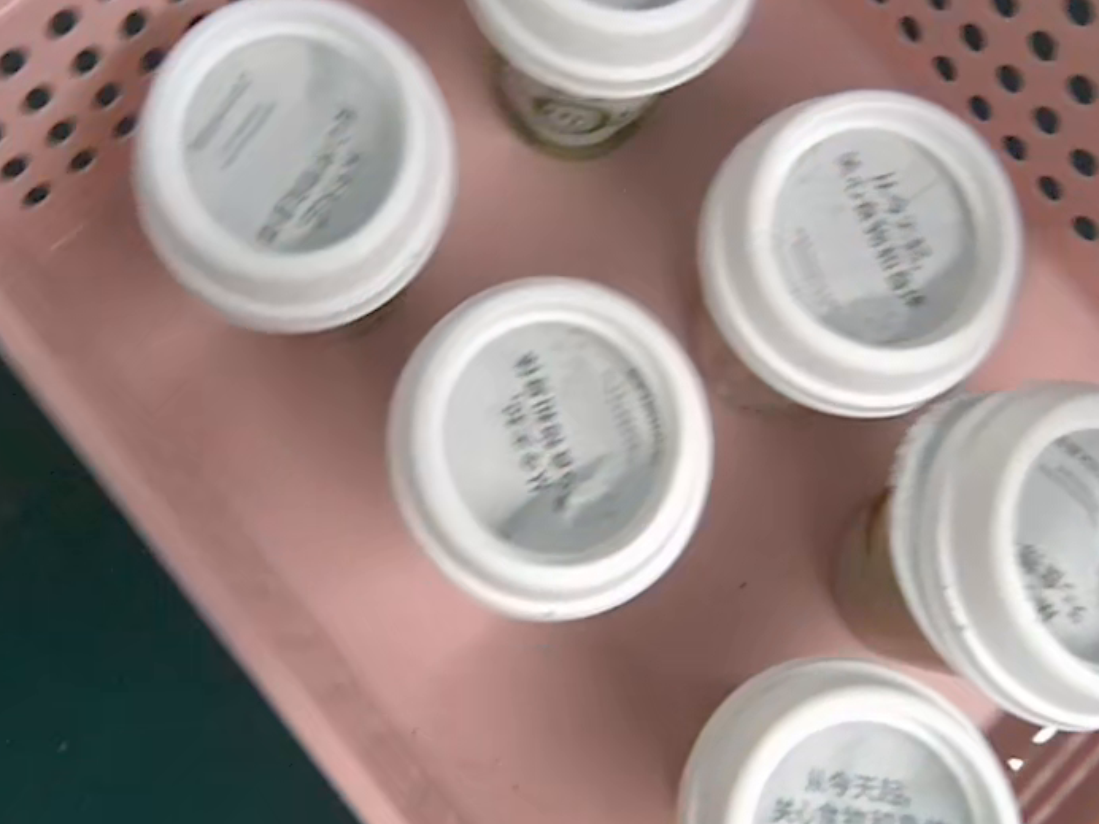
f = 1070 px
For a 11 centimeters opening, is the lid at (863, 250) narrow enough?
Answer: yep
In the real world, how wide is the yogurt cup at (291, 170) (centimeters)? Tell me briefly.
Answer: About 6.9 centimeters.
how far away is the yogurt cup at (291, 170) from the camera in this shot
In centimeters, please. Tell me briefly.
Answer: Estimated at 23.5 centimeters.
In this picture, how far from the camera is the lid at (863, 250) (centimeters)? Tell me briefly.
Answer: Estimated at 24.6 centimeters.
